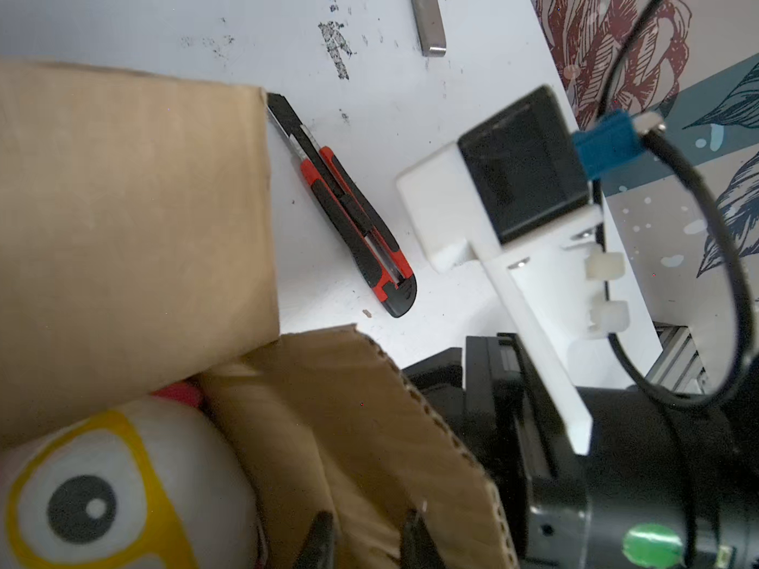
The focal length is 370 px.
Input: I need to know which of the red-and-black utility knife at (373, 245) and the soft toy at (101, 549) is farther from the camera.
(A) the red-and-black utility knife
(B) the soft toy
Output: A
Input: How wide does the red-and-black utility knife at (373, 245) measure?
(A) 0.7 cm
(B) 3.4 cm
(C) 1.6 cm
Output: B
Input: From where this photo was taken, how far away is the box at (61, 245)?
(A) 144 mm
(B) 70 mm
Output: B
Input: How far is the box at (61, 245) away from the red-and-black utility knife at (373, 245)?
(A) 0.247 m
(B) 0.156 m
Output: A
